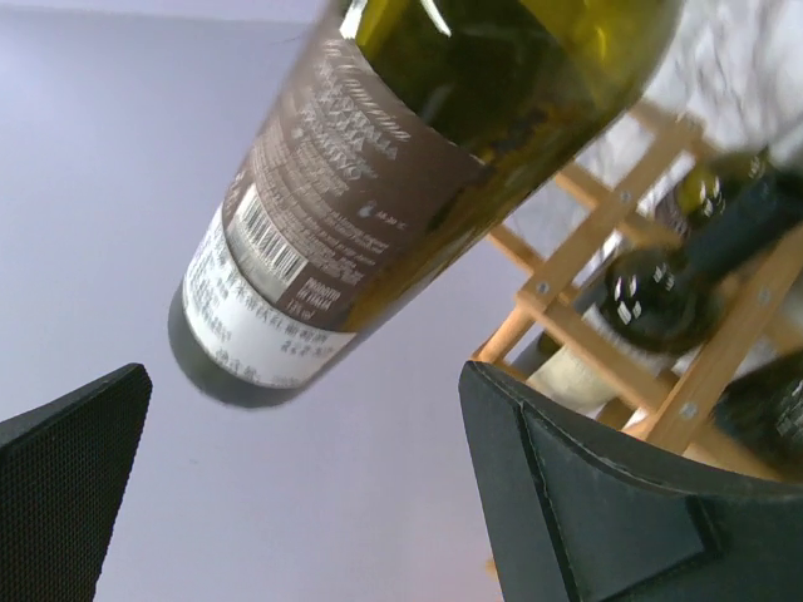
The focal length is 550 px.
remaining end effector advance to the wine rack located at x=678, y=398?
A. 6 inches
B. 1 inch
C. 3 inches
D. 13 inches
C. 3 inches
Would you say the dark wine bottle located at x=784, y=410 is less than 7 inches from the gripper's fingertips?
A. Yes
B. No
B. No
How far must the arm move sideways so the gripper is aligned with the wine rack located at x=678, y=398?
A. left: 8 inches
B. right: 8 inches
B. right: 8 inches
